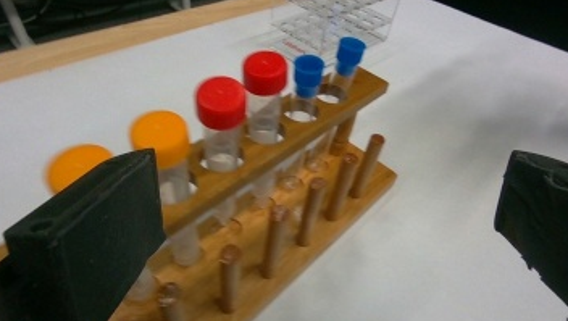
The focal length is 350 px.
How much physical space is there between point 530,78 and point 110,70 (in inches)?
20.34

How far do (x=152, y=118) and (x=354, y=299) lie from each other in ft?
0.540

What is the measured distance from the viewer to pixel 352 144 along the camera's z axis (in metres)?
0.301

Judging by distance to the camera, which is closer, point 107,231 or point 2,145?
point 107,231

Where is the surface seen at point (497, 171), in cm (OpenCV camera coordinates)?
(19.7, 1.0, 31.6)

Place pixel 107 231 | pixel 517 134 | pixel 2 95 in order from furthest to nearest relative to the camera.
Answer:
pixel 517 134 → pixel 2 95 → pixel 107 231

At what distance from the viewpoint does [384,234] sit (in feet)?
0.844

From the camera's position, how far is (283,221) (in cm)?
17.4

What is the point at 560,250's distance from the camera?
0.068 metres

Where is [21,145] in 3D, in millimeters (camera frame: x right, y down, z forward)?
(-211, -12, 287)

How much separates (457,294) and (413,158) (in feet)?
0.417

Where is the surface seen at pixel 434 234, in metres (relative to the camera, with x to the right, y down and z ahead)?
(0.113, 0.056, 0.261)

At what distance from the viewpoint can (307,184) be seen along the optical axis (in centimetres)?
26.6

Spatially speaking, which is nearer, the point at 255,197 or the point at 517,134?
the point at 255,197

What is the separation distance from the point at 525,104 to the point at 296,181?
1.055 feet

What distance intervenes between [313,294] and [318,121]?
0.108 m

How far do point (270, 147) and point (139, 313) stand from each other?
0.362 feet

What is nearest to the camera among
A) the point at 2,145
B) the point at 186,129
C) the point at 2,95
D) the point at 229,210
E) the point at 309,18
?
the point at 186,129

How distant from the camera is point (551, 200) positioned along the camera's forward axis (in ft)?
0.227

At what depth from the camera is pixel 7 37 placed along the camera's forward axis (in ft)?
5.075

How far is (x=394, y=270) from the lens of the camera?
0.779ft

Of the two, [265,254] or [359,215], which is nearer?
[265,254]

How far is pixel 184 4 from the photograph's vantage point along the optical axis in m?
1.828
